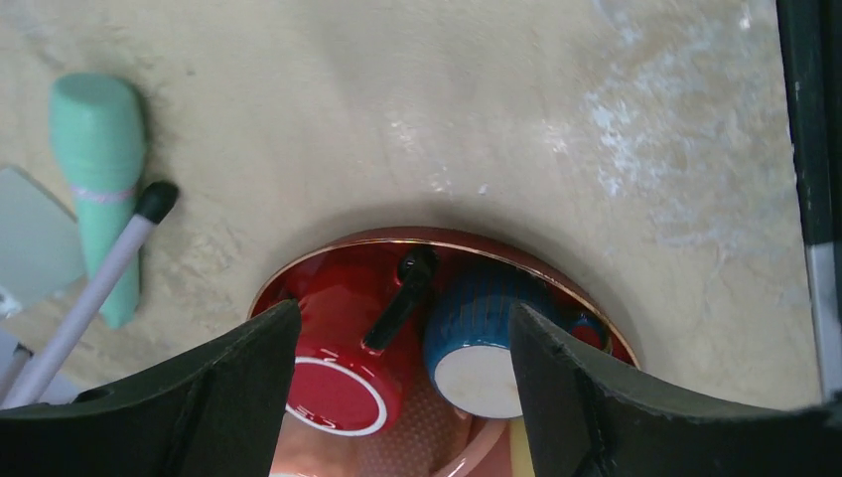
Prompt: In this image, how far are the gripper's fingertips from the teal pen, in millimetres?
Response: 211 mm.

